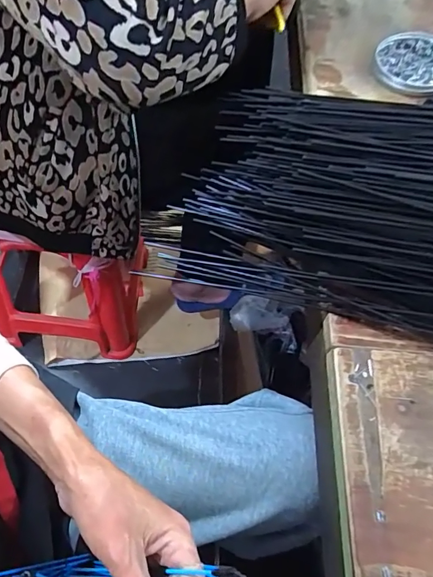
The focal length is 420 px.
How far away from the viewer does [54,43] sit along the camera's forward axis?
0.402 meters

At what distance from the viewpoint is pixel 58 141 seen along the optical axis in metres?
0.585

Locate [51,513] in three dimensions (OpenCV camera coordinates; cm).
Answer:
(-16.0, 22.2, 35.3)

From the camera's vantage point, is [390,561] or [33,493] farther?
[33,493]

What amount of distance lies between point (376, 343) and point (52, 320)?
801 millimetres

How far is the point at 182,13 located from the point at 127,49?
62 mm

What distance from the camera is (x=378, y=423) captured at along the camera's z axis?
34.9cm

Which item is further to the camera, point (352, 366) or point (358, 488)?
point (352, 366)

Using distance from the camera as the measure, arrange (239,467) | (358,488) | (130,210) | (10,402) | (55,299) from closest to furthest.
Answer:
(10,402) → (358,488) → (239,467) → (130,210) → (55,299)

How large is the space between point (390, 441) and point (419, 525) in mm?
60

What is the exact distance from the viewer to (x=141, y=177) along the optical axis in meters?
0.685

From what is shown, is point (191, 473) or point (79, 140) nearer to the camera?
point (191, 473)

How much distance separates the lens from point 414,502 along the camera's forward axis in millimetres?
319

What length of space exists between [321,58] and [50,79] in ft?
1.046

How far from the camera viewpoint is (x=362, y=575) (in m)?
0.284

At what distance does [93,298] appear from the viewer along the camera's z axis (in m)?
0.905

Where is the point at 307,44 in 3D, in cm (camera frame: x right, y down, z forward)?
(8.7, -26.8, 59.7)

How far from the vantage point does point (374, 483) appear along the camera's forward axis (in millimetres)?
322

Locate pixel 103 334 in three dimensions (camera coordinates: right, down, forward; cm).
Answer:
(-29.7, 12.9, 103.3)

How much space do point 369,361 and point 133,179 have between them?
43.6 centimetres

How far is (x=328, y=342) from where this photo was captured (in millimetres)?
388

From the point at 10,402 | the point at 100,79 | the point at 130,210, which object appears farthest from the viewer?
the point at 130,210

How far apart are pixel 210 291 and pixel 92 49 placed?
658 millimetres
